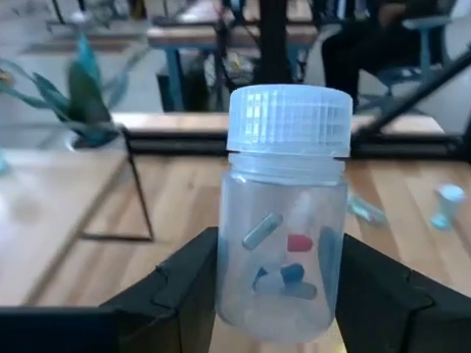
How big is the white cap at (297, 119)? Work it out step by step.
Real span: about 3.2 cm
Edge pixels: (228, 116), (351, 123)
Span in pixels = sqrt((351 - 228)^2 + (123 - 116)^2) = 123 px
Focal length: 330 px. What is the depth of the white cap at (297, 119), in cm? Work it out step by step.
Depth = focal length * real span / span in pixels = 330 * 3.2 / 123 = 8.6 cm
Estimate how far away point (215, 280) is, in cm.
8.7
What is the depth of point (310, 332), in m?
0.087
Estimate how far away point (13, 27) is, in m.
4.800
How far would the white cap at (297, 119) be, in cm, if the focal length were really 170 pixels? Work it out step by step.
Depth = focal length * real span / span in pixels = 170 * 3.2 / 123 = 4.4 cm
